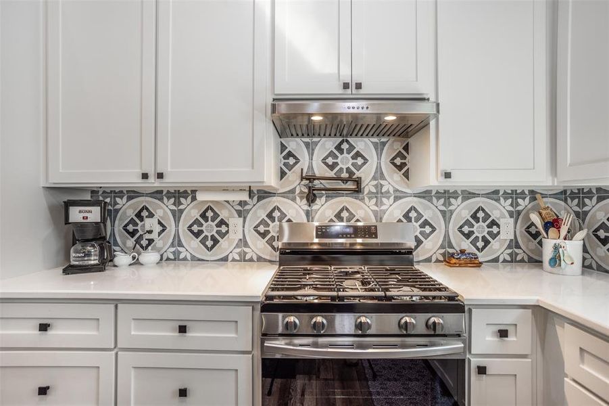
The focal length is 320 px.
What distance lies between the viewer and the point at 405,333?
46.9 inches

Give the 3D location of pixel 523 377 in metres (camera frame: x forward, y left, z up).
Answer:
(1.22, -0.85, -0.67)

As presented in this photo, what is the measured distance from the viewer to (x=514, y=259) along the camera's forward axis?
190 centimetres

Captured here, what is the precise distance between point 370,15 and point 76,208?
181 centimetres

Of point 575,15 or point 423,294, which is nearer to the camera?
point 423,294

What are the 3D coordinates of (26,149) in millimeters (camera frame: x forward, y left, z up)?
(1582, 1393, 269)

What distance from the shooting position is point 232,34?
5.18ft

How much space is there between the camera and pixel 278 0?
1579 mm

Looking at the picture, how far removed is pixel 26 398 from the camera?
1.30 meters

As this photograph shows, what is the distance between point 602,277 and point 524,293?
0.65 metres

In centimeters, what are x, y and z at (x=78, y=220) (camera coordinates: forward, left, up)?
(167, 120, -9)

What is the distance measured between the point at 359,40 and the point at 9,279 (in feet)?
6.68

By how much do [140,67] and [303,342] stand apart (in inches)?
60.0

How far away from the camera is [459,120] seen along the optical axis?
155cm

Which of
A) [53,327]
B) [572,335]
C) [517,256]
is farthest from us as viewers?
[517,256]

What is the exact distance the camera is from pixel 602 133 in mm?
1309

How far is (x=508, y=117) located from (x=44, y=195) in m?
2.41

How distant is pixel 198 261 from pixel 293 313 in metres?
0.98

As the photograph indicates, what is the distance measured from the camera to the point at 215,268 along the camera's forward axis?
1788mm

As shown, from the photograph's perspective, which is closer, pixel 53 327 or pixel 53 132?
pixel 53 327

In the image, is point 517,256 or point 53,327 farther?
point 517,256

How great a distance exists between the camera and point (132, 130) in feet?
5.29

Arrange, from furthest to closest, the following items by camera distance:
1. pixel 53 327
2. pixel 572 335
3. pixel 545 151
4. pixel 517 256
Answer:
pixel 517 256, pixel 545 151, pixel 53 327, pixel 572 335
